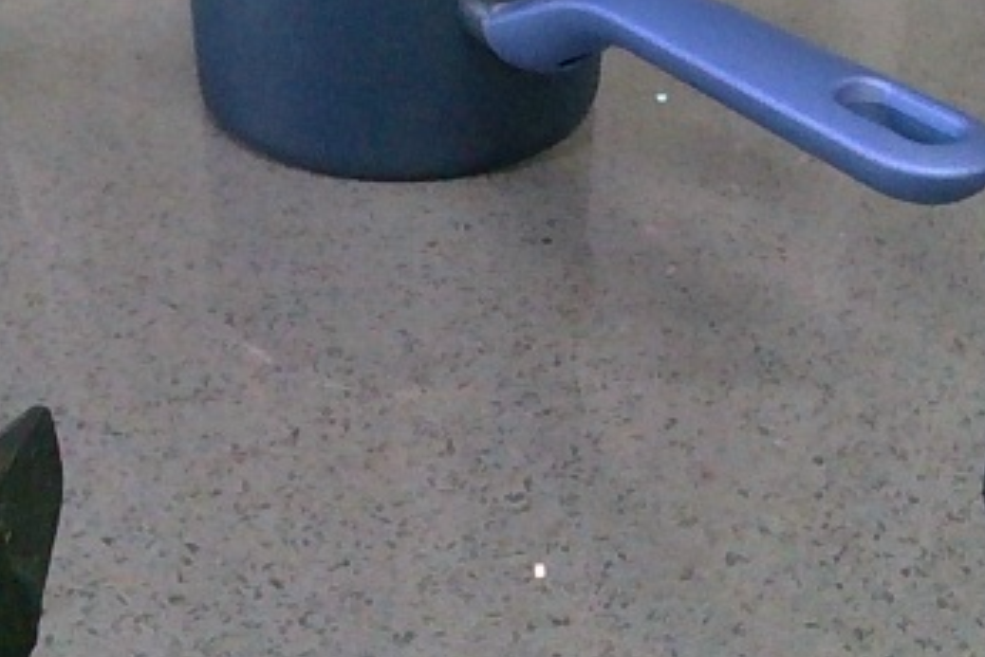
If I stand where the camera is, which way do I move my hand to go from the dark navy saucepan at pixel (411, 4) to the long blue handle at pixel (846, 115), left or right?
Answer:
Right
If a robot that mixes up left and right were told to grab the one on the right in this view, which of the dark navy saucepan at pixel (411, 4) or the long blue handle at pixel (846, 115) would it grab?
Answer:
The dark navy saucepan
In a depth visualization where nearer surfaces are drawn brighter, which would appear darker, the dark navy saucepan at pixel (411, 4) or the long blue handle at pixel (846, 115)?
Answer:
The dark navy saucepan
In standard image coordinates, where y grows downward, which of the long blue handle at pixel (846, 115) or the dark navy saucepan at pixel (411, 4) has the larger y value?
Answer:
The long blue handle
